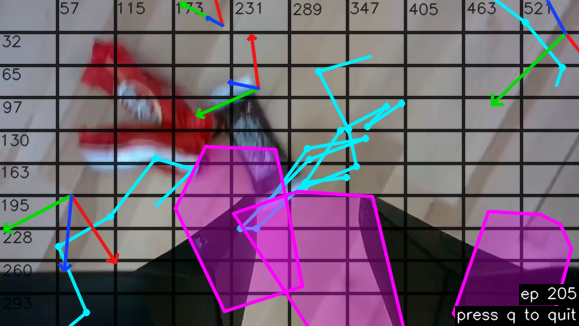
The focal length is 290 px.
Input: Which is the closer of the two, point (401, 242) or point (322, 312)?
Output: point (401, 242)
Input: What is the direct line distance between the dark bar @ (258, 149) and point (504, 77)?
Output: 15.2 centimetres
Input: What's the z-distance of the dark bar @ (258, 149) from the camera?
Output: 17.1 centimetres
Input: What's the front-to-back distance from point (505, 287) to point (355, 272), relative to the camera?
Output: 13.7 centimetres
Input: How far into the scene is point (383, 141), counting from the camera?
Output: 18.0 centimetres
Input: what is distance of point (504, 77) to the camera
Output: 17.4 centimetres
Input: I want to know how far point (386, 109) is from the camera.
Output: 17.9 centimetres
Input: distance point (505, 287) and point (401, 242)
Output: 3.2 centimetres
